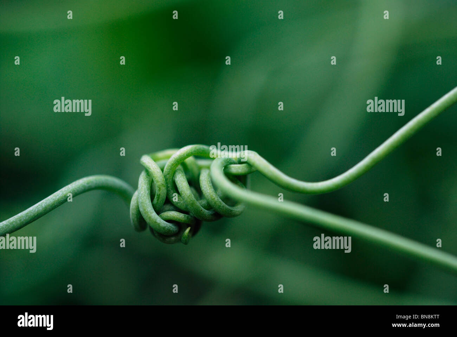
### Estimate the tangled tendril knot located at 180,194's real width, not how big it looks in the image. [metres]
approximately 0.014 m

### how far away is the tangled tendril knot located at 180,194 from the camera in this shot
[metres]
approximately 0.053 m

